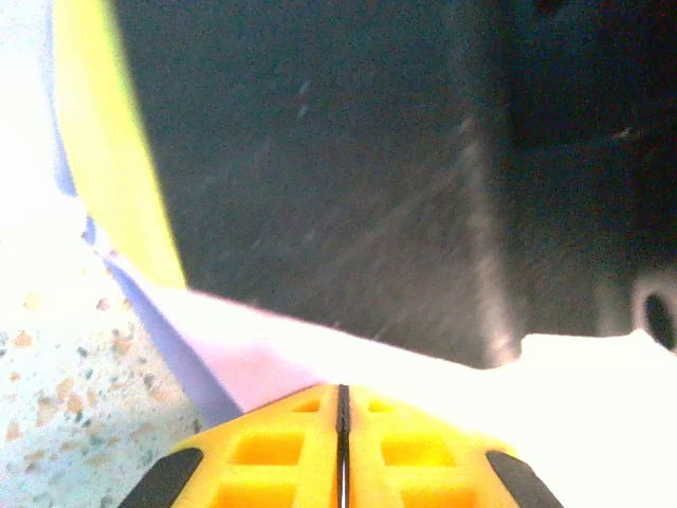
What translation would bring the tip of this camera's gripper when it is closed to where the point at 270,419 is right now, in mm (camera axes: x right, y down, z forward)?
(-13, -5, -21)

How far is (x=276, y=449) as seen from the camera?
0.07 meters

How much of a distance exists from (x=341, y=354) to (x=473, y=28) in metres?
0.08

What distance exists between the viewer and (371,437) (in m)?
0.07

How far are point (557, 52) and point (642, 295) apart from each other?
24mm

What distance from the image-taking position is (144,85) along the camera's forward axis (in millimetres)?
37

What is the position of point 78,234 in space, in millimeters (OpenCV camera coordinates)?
(-46, -3, 72)

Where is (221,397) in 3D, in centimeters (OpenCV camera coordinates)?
(-2.4, 3.0, 8.5)

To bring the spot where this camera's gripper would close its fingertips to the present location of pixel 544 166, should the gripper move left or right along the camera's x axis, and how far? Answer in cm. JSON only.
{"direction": "right", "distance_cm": 1.7}

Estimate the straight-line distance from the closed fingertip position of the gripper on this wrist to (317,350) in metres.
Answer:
0.01

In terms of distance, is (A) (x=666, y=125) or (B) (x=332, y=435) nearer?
(A) (x=666, y=125)

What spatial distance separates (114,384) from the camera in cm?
7.5

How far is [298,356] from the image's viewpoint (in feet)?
0.30

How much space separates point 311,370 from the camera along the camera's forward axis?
0.09m

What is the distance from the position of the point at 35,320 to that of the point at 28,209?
0.061 feet

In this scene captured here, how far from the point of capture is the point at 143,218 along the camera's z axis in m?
0.04

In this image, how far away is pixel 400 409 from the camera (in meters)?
0.08

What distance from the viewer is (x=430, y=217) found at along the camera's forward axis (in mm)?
35

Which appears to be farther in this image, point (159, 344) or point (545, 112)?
point (159, 344)

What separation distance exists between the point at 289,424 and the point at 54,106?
0.221ft

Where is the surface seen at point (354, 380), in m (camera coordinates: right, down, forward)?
(0.004, 0.031, 0.100)

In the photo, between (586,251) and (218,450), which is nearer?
(586,251)

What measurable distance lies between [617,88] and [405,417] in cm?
5.9
